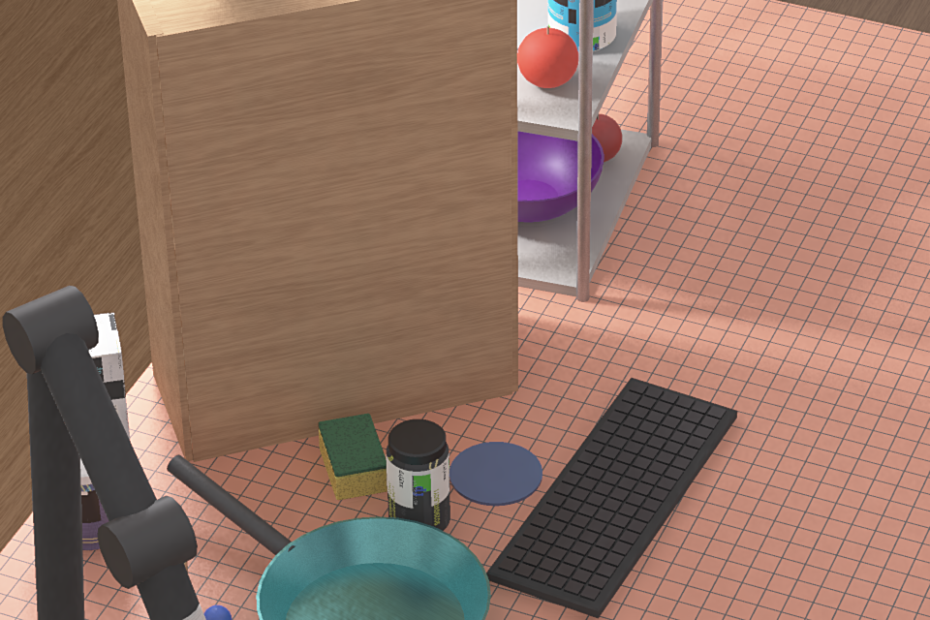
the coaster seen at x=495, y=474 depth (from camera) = 3.46 m
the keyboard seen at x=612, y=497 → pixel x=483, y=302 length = 0.26 m
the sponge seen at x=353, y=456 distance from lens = 3.44 m
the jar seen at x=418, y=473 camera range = 3.32 m
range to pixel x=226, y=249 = 3.33 m
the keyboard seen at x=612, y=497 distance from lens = 3.41 m
